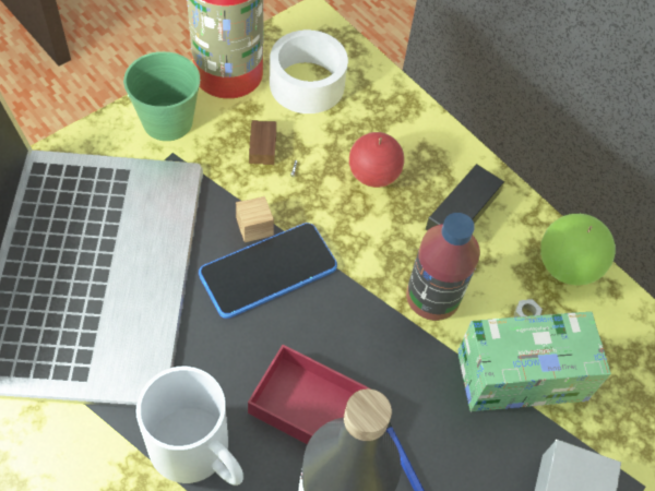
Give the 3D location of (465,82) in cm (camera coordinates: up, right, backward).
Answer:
(26.8, 22.7, -143.9)

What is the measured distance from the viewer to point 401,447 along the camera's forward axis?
87.0cm

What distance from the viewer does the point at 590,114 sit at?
1250 millimetres

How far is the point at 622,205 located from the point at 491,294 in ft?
1.394

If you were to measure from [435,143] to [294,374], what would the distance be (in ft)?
1.169

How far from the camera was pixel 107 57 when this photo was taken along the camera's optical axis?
1977 mm

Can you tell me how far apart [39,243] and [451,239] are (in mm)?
447

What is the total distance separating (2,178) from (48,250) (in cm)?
9.1

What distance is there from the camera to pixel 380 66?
1.145 metres

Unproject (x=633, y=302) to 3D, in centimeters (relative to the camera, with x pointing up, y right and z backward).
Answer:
(-6.5, 34.5, -98.5)

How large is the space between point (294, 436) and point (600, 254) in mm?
379

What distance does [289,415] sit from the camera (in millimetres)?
885

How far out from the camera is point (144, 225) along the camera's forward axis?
3.214 ft

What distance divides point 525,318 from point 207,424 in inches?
13.22

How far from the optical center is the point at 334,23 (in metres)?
1.179

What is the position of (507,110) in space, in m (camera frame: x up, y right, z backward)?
(0.215, 0.286, -1.393)

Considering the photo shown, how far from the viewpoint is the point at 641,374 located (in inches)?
36.97

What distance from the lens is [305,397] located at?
89.6cm
